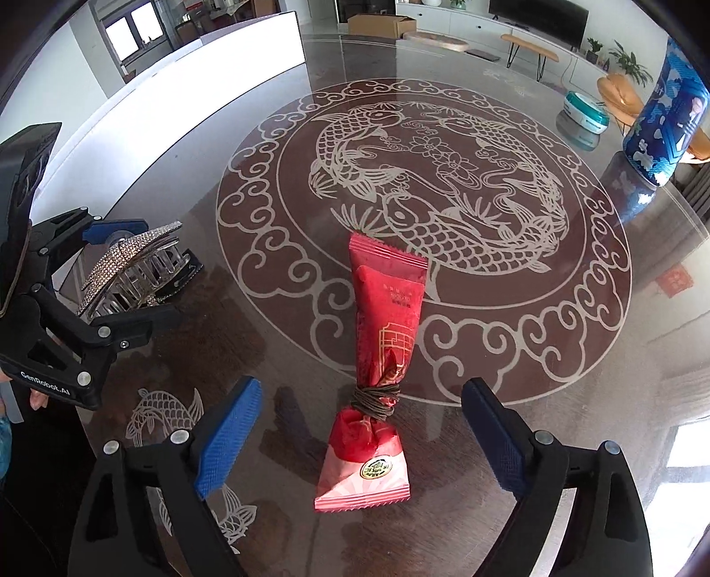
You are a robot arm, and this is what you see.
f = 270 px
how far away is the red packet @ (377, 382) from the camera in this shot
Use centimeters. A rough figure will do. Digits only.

11

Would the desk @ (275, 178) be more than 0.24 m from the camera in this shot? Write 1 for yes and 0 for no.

0

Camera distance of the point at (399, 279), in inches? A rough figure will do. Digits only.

5

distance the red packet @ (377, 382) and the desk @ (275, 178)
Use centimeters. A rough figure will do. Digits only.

17

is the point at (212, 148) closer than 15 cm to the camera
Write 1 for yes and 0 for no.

0

